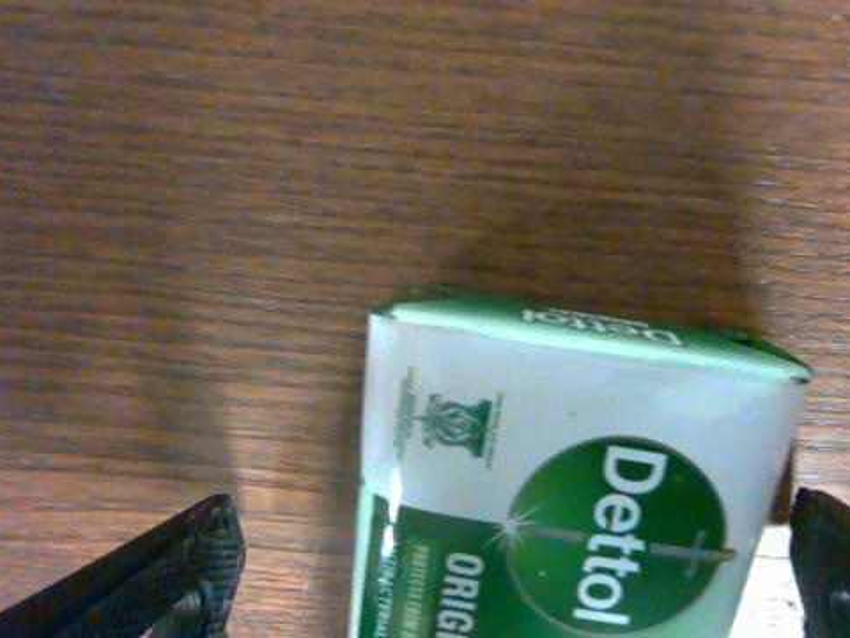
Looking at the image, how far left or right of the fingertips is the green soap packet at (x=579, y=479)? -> From here, 1.0 cm right.
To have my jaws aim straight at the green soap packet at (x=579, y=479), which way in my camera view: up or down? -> Go up to aim at the green soap packet at (x=579, y=479).
